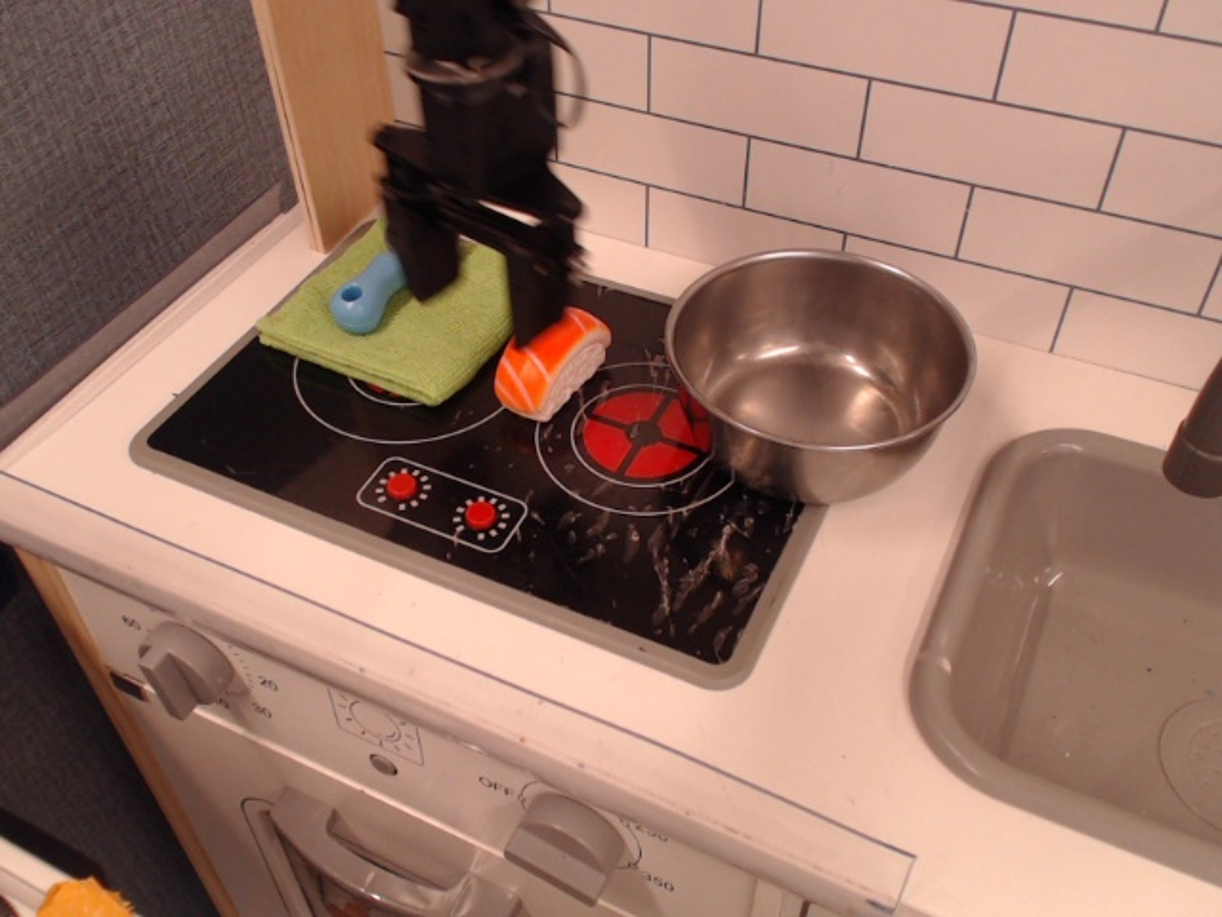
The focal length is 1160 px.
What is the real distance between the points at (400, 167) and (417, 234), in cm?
2.6
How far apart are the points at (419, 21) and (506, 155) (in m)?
0.058
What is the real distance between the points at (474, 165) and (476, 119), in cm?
1.7
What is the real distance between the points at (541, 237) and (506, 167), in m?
0.030
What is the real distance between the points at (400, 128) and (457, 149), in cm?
5.1
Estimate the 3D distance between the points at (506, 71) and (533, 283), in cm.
7.4
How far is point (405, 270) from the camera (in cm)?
47.0
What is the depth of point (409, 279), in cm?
47.3
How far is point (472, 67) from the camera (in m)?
0.385
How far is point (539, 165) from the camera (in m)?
0.427
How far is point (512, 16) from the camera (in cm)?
38.3
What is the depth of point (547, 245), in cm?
41.9
